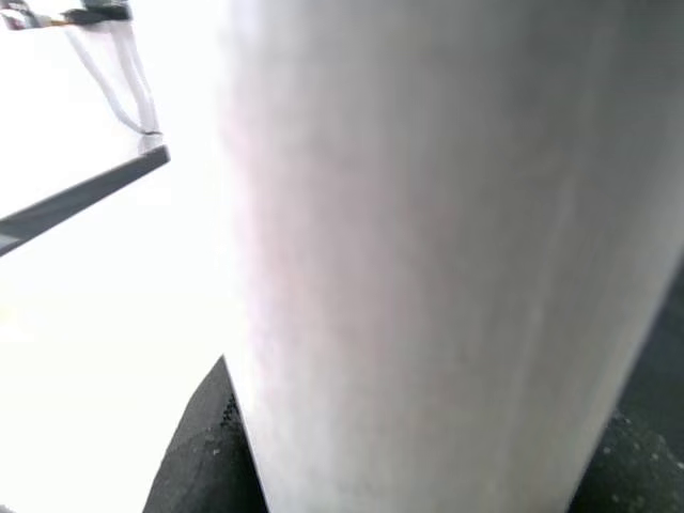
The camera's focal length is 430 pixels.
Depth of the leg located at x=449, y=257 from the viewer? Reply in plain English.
The distance from the camera to the leg located at x=449, y=257 is 0.044 m.
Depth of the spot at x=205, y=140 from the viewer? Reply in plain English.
The distance from the camera to the spot at x=205, y=140 is 0.045 m.
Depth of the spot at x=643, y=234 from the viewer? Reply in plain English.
The distance from the camera to the spot at x=643, y=234 is 0.047 m.
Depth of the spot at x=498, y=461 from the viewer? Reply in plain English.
The distance from the camera to the spot at x=498, y=461 is 0.059 m.
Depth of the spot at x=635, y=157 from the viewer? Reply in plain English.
The distance from the camera to the spot at x=635, y=157 is 0.042 m.
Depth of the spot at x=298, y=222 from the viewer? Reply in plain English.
The distance from the camera to the spot at x=298, y=222 is 0.045 m.
